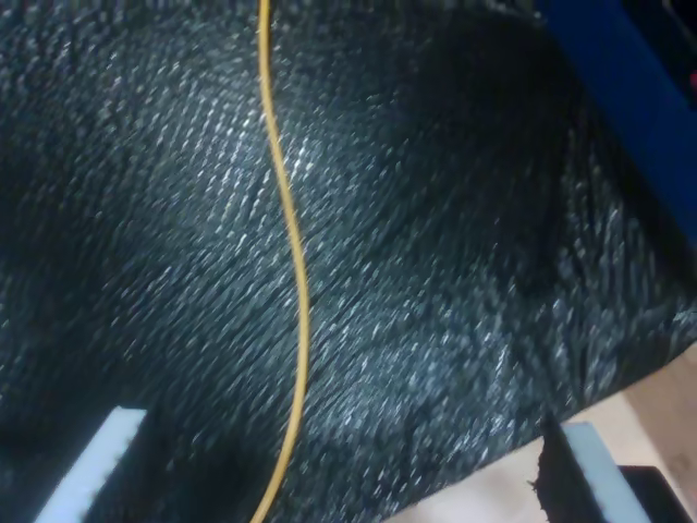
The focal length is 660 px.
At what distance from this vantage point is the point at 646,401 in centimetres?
41.5

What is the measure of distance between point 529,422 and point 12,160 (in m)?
0.39

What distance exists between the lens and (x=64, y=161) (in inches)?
18.14

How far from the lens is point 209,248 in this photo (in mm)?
444

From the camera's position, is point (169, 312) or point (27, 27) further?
point (27, 27)

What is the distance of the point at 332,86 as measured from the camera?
1.568 ft

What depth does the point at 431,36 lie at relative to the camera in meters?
0.49

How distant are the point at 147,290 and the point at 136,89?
14.8 cm

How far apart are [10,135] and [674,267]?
1.502 feet

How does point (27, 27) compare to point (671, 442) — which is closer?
point (671, 442)

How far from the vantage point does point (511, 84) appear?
18.77 inches

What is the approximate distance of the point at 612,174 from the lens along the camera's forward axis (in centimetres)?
45.3

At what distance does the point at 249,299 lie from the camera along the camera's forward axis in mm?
433

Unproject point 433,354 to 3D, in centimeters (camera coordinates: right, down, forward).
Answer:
(4.9, 6.0, 41.8)

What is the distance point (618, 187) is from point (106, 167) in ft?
1.15

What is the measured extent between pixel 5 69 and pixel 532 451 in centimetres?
44.4

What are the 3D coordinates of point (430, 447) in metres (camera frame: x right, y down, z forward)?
(0.045, 0.114, 0.405)

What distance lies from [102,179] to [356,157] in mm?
175

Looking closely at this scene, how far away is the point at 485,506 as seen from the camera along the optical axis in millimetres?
398

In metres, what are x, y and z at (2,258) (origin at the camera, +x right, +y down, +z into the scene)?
(-0.234, 0.000, 0.443)
